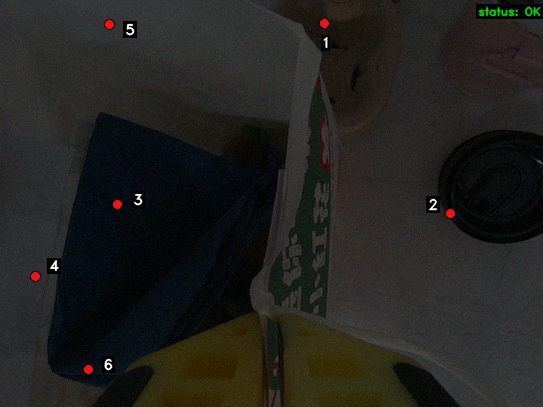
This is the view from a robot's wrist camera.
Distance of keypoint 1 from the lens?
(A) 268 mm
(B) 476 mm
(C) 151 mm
A
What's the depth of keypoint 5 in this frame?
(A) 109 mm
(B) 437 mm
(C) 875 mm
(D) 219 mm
A
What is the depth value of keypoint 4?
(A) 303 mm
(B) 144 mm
B
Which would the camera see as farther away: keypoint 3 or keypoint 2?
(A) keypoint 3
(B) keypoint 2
B
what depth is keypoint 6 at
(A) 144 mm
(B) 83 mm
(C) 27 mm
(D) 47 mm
A
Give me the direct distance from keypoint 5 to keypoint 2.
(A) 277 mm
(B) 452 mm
A
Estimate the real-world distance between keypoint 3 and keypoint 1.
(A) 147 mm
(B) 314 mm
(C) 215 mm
C
